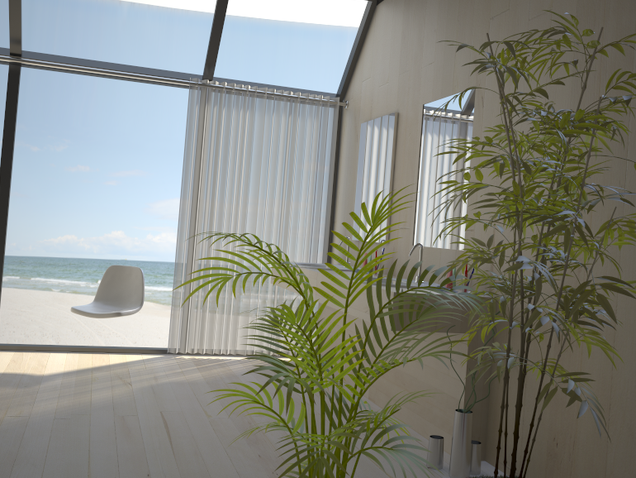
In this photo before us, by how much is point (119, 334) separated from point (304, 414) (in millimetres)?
14195

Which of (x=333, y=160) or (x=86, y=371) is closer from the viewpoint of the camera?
(x=86, y=371)

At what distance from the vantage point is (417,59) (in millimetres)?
4567

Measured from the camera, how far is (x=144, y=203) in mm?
15494

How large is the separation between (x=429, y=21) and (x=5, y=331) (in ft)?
42.2

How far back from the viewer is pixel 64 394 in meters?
4.17

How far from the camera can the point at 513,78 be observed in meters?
1.97

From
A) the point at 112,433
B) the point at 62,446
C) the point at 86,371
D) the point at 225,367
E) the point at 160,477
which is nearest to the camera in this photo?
the point at 160,477

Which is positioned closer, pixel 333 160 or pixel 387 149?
pixel 387 149

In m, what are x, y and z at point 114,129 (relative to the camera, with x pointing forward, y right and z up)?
(15.31, -4.27, 2.30)

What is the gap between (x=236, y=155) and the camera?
18.3 ft

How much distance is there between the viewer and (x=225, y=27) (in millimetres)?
15681

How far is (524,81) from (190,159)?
9.38 ft

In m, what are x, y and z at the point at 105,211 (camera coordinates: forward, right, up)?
(15.32, -4.44, 0.58)

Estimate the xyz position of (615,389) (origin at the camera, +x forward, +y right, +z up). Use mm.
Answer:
(2661, 1082, -547)

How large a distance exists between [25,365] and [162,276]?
10.8 m

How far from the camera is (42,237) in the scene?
14962 millimetres

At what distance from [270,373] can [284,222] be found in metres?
1.23

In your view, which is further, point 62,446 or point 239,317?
point 239,317

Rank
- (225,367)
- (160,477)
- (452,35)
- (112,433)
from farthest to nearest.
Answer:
(225,367)
(452,35)
(112,433)
(160,477)

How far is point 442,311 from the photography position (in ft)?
11.2

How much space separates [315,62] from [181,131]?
325cm

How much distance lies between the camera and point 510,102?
85.8 inches
